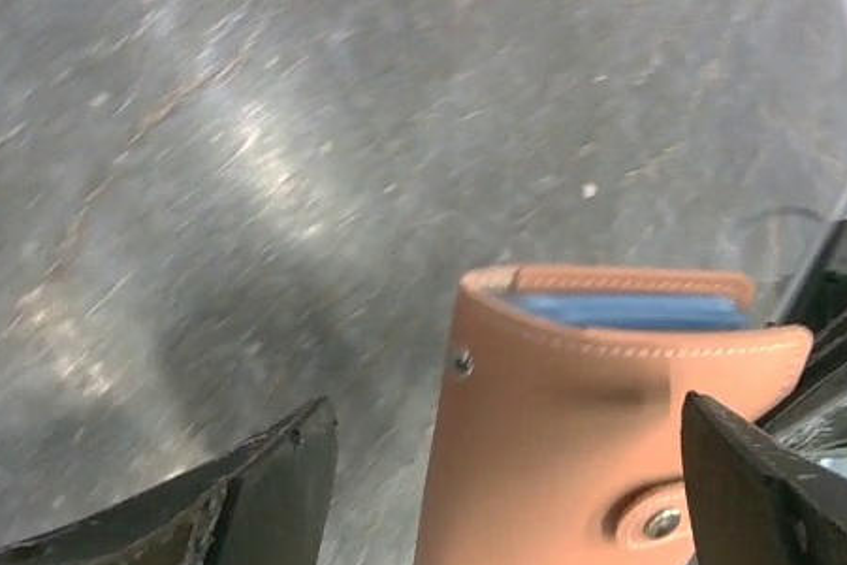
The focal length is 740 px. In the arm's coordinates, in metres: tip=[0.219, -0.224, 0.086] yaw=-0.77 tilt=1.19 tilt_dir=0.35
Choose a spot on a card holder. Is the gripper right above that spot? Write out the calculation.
Card holder: at (552, 511)
Spot straight below the gripper: (505, 414)
Gap right in the picture ≈ 0.017 m
Gap up in the picture ≈ -0.021 m
Picture right, in the arm's axes = (cos(yaw), sin(yaw)) = (cos(-0.77), sin(-0.77)) = (0.718, -0.696)
Picture up, in the arm's axes = (-sin(yaw), cos(yaw)) = (0.696, 0.718)
Move = gap right × picture right + gap up × picture up = 0.017 × (0.718, -0.696) + (-0.021) × (0.696, 0.718) = (-0.002, -0.027) m
Goal = tip + move = (0.219, -0.224) + (-0.002, -0.027) = (0.217, -0.251) m
Distance to move = √((-0.002)² + (-0.027)²) = 0.027 m
Lined up (within 0.02 m)? 0.027 ≥ 0.02, so no
